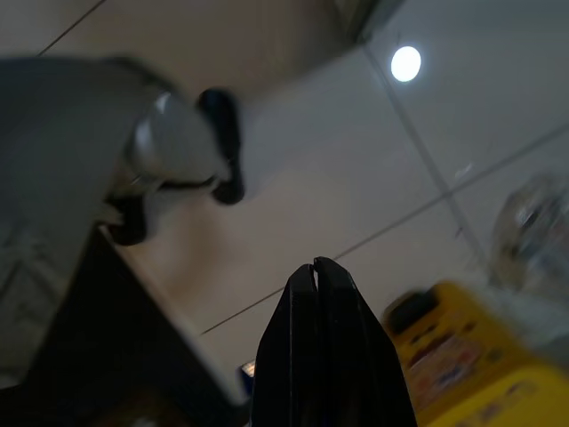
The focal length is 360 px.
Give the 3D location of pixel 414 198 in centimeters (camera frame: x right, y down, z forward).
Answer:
(24.1, -2.0, 66.1)

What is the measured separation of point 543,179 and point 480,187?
0.349 ft

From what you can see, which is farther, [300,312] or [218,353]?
[218,353]

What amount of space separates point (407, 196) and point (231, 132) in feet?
1.110

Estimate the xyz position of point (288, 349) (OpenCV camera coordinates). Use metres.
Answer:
(0.001, 0.028, 0.073)

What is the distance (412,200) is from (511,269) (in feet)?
0.760

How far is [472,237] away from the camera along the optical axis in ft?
2.193

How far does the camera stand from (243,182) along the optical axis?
64.9cm

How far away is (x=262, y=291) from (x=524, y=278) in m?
0.500

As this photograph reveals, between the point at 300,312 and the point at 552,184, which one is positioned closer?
the point at 300,312

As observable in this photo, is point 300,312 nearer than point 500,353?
Yes

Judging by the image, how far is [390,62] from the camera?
60.2 centimetres

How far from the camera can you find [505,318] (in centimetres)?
70.0

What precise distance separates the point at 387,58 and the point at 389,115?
0.308 ft

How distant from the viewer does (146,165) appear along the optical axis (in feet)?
0.933

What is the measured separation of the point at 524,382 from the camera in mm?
425

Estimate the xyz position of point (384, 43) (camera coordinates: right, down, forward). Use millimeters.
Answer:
(167, -277, 593)

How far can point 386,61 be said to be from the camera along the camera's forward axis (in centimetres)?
60.1

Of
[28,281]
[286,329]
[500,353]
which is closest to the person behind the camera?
[286,329]

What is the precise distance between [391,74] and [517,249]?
399mm

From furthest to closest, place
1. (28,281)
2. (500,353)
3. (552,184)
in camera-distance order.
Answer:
(552,184) → (500,353) → (28,281)

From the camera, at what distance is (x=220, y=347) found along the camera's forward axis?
73.8 centimetres

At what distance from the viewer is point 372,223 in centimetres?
67.1
